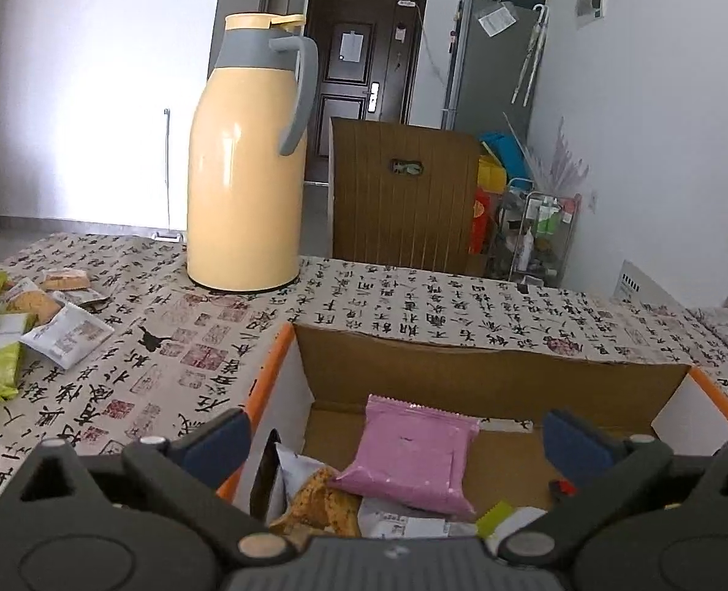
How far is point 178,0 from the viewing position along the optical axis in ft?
7.03

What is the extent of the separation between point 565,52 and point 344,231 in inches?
77.24

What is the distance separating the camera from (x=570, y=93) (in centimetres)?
208.2

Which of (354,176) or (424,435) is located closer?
(424,435)

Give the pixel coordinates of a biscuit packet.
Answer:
(318,503)

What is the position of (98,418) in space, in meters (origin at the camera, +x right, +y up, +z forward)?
(-0.200, -0.090, 0.293)

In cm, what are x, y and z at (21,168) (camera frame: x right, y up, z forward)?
(-254.1, 93.1, 258.4)

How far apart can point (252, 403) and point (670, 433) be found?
32.4cm

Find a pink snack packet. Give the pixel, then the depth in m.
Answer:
[410,457], 0.240 m

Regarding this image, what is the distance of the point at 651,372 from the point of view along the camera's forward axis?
1.011 ft

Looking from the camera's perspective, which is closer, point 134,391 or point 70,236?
point 134,391

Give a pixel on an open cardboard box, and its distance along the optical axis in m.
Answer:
(487, 362), 0.314 m

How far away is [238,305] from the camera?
47.8cm

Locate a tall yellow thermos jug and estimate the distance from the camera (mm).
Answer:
(248, 160), 455 mm

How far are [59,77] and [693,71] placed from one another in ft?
11.22

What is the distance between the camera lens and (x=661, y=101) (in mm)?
1215

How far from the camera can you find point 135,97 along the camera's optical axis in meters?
2.39

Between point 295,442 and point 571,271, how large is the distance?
6.360 ft

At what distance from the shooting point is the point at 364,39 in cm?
422.0

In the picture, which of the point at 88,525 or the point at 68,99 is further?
the point at 68,99

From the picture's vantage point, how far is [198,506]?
6.9 centimetres
